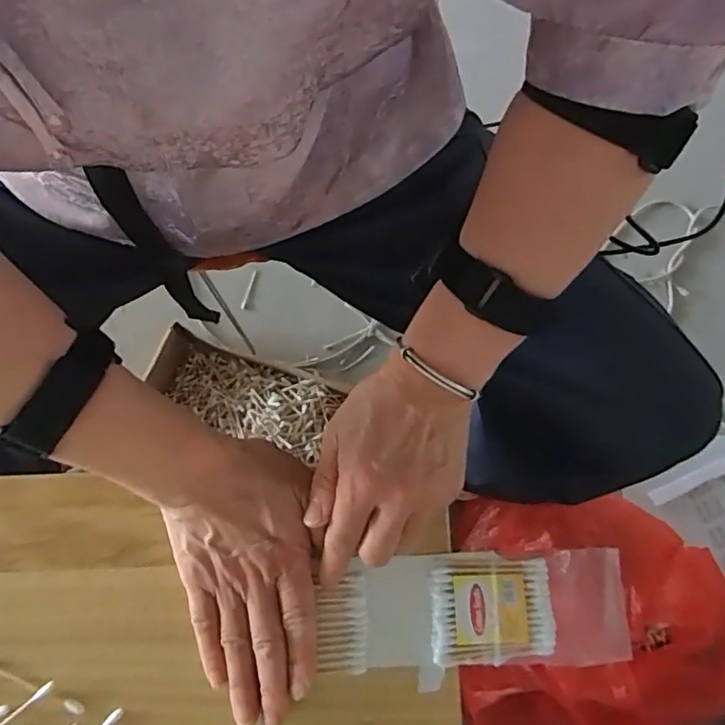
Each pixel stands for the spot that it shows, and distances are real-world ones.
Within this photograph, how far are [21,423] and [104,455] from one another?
44 mm

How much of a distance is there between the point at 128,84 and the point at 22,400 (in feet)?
0.521

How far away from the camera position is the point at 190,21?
18.2 centimetres

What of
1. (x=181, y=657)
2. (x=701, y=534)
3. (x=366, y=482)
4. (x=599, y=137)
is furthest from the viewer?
(x=701, y=534)

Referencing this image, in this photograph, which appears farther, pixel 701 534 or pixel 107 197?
pixel 701 534

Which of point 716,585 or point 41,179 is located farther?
point 716,585

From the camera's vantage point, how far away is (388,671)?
0.351m

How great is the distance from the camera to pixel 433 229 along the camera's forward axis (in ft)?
1.337

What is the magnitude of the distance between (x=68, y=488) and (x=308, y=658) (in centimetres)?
19.1

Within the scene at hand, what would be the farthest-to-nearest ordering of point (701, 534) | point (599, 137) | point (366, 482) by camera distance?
point (701, 534) > point (366, 482) > point (599, 137)

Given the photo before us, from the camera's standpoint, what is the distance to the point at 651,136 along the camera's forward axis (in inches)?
9.54

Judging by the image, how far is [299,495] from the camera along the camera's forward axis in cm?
33.8

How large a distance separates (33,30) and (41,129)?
3.4 centimetres

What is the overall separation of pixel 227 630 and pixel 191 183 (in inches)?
10.14

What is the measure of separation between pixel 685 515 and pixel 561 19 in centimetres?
84.4

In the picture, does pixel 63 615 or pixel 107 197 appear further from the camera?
pixel 63 615

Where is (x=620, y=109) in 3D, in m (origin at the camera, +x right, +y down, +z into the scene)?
(0.106, -0.104, 0.234)

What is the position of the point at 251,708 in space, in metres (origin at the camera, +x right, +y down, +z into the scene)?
(-0.065, 0.202, 0.331)

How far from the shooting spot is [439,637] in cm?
34.7

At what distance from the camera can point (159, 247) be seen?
1.213 ft

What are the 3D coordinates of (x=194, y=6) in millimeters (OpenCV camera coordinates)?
(-53, -112, 179)

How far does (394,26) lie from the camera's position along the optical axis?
0.778ft

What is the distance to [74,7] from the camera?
165mm
